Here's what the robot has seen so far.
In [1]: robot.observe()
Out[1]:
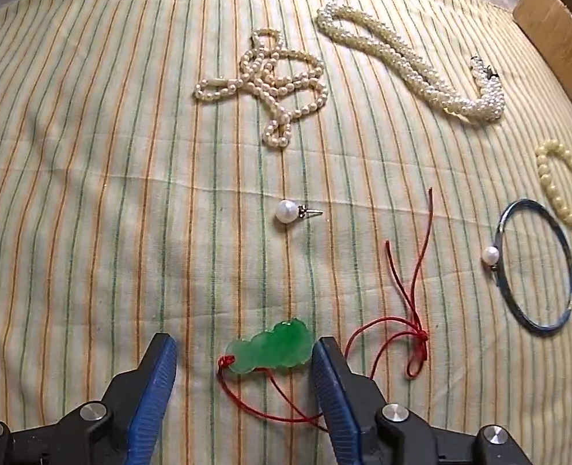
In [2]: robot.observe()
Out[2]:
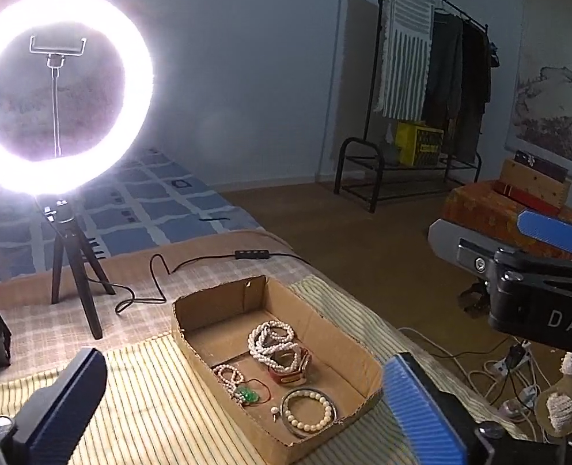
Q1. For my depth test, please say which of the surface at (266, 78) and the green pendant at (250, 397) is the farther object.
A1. surface at (266, 78)

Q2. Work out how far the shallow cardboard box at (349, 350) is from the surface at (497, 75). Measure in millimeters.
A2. 3282

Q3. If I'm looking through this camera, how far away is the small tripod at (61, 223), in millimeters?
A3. 420

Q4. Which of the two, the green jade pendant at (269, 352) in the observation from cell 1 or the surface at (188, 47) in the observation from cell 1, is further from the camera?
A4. surface at (188, 47) in the observation from cell 1

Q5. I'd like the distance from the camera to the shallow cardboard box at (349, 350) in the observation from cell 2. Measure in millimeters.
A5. 437

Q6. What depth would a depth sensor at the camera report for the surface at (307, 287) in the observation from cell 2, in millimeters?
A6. 628

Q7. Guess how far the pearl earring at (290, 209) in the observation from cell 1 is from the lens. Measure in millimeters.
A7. 136

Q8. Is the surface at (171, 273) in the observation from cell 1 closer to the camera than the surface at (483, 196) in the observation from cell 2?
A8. Yes

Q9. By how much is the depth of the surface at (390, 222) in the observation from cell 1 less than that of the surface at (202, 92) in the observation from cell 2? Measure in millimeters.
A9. 1591

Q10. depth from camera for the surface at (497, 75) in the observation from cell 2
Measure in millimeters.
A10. 2603

